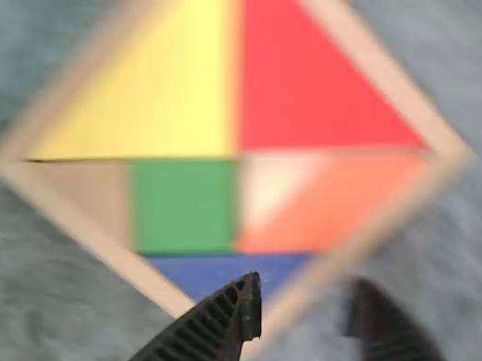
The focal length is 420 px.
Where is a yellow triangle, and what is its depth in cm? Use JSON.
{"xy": [156, 101], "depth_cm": 14.2}
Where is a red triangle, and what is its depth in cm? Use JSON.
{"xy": [307, 97], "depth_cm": 14.4}
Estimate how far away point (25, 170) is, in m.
0.147
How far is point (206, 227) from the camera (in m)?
0.154
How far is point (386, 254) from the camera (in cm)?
16.8
